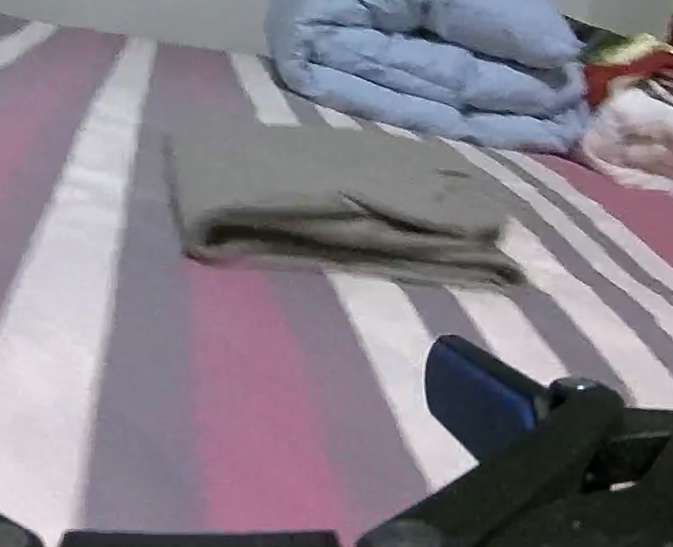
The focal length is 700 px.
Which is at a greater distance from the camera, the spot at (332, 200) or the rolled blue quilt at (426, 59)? the rolled blue quilt
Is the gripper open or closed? It looks open
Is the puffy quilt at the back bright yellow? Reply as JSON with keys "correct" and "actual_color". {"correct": false, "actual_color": "light blue"}
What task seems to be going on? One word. Folding
